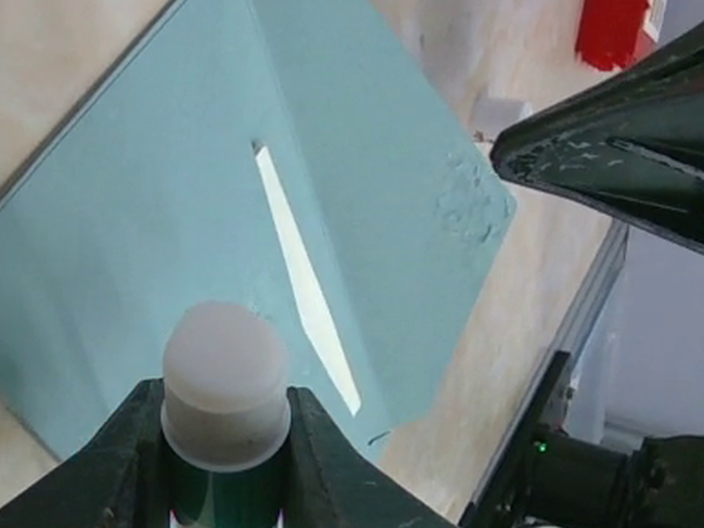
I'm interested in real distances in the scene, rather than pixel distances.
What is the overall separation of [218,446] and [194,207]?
0.091 m

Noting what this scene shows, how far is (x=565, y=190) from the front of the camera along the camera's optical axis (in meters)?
0.277

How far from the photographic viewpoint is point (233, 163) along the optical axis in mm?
200

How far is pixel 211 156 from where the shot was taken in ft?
0.626

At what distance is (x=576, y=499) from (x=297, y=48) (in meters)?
0.416

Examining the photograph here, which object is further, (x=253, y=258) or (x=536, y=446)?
(x=536, y=446)

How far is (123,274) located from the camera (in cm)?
17.1

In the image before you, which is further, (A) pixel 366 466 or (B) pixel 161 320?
(B) pixel 161 320

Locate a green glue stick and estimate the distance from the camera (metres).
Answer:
(225, 497), 0.118 metres

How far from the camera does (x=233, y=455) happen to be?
11.1cm

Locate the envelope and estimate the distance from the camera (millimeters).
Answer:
(203, 216), 193 millimeters

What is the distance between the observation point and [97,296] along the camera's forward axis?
16.5cm

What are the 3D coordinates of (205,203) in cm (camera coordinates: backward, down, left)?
(-19.2, -1.5, 3.7)

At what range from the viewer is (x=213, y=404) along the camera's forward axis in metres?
0.103

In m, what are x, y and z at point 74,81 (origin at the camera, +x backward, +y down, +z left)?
(-0.148, -0.036, 0.054)

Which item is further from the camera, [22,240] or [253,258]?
[253,258]

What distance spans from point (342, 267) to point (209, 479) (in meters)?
0.159

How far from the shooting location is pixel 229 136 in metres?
0.197

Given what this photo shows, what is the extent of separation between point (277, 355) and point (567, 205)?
1.566 ft
